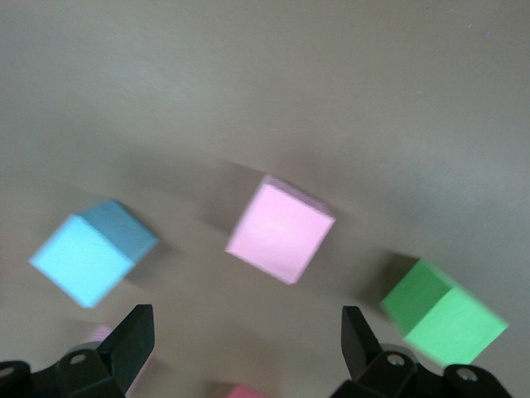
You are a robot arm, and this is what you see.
With the green block at 442,321 as the reference, is the light blue block at 100,242 to its left or right in the image?
Left
Direction check: does moving the pink block at 284,224 to the green block at 442,321 mean going left or right in the image?
Right
Hey, in this wrist-cam shot, is the green block at 442,321 down or up from the pink block at 284,224?
Down
Would the fingertips undershoot the light blue block at 100,242 if the gripper advanced 7.3 centimeters?
Yep
Take the green block at 442,321 as the reference point: in the frame, is the light blue block at 100,242 up or down from it?
Up
